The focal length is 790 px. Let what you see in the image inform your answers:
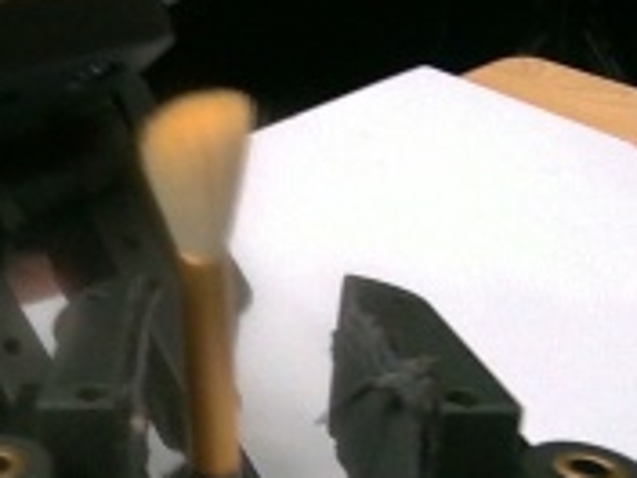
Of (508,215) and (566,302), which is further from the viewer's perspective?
(508,215)

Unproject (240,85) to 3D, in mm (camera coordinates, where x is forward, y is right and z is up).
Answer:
(1340, -135, 256)

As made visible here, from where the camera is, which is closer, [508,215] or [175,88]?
[508,215]

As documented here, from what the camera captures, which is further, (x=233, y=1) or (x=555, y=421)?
(x=233, y=1)

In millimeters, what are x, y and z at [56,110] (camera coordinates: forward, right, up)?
(150, -51, 25)

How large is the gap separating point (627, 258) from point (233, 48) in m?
0.97

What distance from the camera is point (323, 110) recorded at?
628mm

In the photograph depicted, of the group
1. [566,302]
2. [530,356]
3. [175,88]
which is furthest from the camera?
[175,88]

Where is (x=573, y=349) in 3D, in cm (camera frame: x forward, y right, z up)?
(38.0, 11.2, -5.1)

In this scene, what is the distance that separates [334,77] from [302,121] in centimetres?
87.0

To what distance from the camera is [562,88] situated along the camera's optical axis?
2.150ft

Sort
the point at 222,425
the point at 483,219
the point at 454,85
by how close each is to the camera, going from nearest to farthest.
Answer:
1. the point at 222,425
2. the point at 483,219
3. the point at 454,85

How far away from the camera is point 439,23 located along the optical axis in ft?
5.14

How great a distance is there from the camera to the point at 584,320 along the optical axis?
15.59 inches

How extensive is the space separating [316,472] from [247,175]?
0.884 feet

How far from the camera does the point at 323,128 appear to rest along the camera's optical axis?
600 millimetres

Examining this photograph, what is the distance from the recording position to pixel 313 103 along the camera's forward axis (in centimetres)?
145.9

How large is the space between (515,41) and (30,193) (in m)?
1.61

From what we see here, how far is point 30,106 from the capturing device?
14.3 centimetres

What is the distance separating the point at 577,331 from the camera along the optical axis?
0.39 metres

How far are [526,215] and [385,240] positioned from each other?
80mm

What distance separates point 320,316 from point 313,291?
0.02 meters

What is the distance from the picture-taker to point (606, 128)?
23.31 inches
